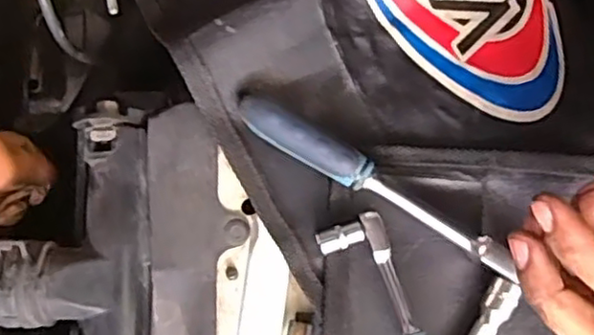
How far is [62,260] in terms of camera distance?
36.3cm

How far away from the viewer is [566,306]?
0.260 m

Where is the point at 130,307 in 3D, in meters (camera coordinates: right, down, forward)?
(-0.093, 0.078, 0.368)

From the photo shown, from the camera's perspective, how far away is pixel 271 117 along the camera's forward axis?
1.199 ft

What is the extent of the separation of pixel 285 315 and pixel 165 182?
0.103 meters

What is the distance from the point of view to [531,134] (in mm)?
401

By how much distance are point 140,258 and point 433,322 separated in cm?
16.8

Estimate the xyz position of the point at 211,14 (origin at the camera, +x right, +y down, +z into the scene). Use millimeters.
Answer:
(-48, -86, 378)

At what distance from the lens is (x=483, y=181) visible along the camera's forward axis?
0.390 meters

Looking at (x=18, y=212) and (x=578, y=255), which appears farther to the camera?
(x=18, y=212)

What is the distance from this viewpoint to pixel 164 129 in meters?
0.384

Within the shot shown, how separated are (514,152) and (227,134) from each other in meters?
0.165

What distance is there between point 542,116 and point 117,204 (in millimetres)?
253

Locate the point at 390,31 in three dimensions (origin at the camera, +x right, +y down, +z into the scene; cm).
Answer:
(5.6, -8.2, 41.0)

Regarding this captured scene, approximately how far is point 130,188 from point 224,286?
7.7cm

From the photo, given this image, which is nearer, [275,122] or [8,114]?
[275,122]

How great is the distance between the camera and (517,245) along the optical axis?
0.881 ft

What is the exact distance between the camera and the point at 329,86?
39.8 centimetres

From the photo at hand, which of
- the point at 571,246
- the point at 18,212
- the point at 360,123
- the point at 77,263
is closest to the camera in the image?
the point at 571,246

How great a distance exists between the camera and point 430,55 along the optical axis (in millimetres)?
412

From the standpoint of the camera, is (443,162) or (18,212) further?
(18,212)

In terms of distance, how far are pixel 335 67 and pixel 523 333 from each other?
18.6 centimetres

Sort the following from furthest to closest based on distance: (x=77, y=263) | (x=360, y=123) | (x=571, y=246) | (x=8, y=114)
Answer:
(x=8, y=114), (x=360, y=123), (x=77, y=263), (x=571, y=246)
